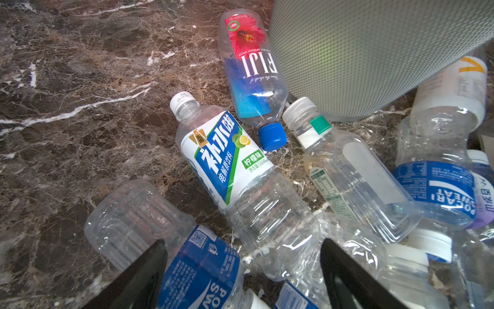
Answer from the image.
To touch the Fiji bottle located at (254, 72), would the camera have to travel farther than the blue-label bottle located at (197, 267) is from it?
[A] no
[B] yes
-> B
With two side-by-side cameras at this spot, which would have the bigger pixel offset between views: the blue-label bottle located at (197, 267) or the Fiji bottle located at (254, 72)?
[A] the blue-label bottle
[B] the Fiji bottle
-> A
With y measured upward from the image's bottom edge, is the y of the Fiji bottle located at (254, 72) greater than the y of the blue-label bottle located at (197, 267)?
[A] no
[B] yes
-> B
